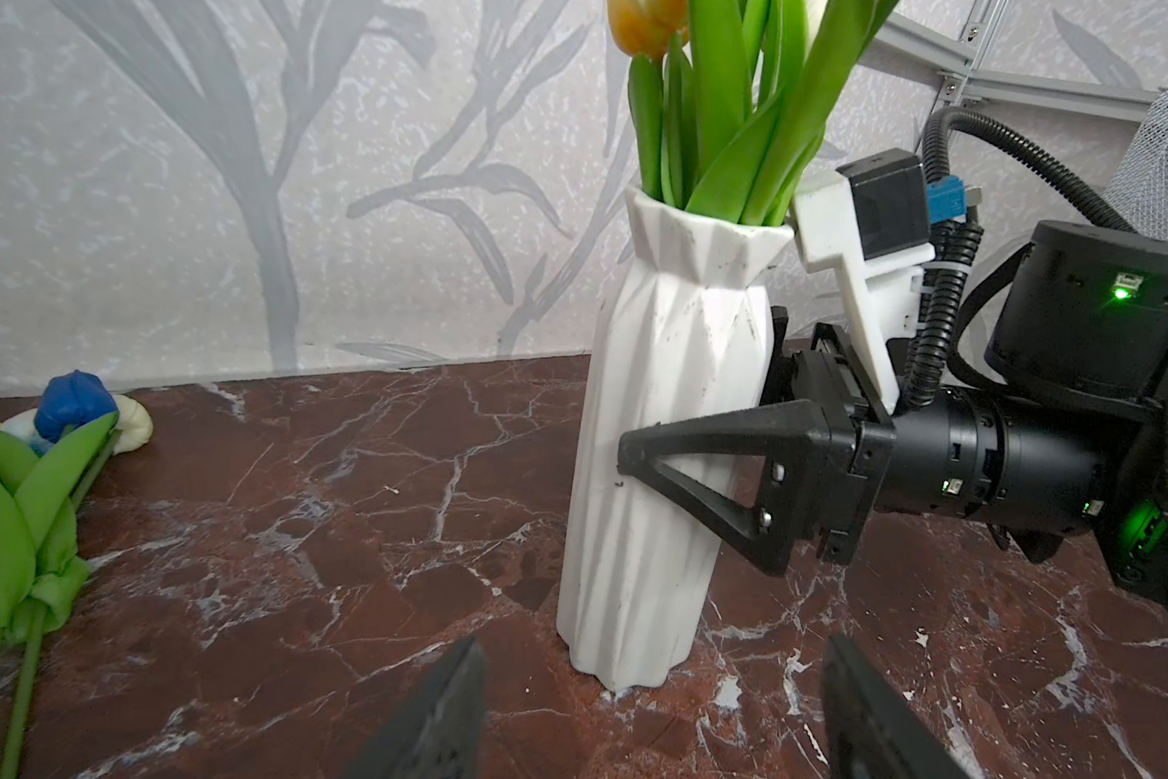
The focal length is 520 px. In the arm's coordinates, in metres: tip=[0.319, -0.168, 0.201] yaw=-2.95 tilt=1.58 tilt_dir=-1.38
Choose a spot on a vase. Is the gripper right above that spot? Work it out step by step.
Vase: pixel (682, 344)
Going straight down, the gripper lands: below the image
Offset right in the image ≈ 0.012 m
Offset up in the image ≈ 0.121 m
Image right, in the arm's axes = (cos(yaw), sin(yaw)) = (cos(-2.95), sin(-2.95)) = (-0.982, -0.190)
Image up, in the arm's axes = (-sin(yaw), cos(yaw)) = (0.190, -0.982)
Move = offset right * image right + offset up * image up = 0.012 * (-0.982, -0.190) + 0.121 * (0.190, -0.982) = (0.011, -0.121) m
New position = tip + move = (0.319, -0.168) + (0.011, -0.121) = (0.330, -0.289) m
Distance to move = sqrt(0.011^2 + (-0.121)^2) = 0.121 m
Lined up (within 0.02 m)? 0.121 >= 0.02, so no
